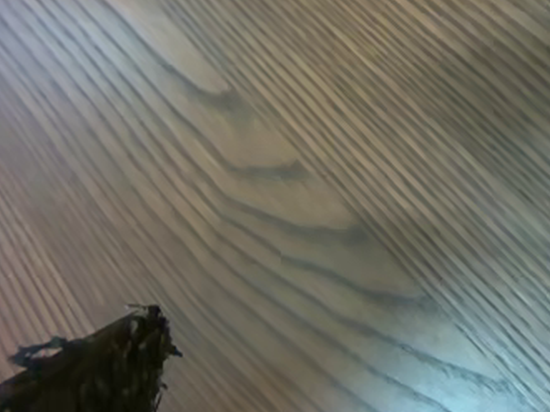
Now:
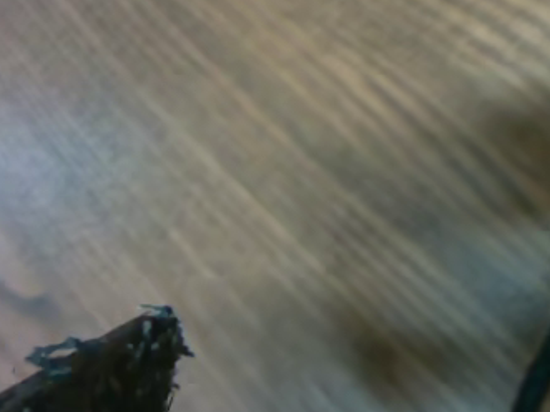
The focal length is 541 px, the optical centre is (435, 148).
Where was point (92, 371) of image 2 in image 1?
on the gripper
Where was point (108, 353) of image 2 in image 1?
on the gripper
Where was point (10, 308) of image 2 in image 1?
[198, 100]
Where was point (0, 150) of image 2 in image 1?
out of view
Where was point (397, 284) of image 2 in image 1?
[532, 67]
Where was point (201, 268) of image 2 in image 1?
[362, 61]
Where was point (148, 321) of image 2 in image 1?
on the gripper
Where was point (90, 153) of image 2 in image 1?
out of view
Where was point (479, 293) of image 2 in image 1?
out of view
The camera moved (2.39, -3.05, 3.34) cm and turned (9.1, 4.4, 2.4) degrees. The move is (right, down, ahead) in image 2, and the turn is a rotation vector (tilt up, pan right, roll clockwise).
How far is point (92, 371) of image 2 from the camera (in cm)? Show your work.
Same point in image 1: it moves with the camera, so can't triangulate
Depth by eye ≈ 7.0 cm
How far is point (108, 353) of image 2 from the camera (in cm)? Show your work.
Same point in image 1: it moves with the camera, so can't triangulate
Depth by eye ≈ 7.4 cm
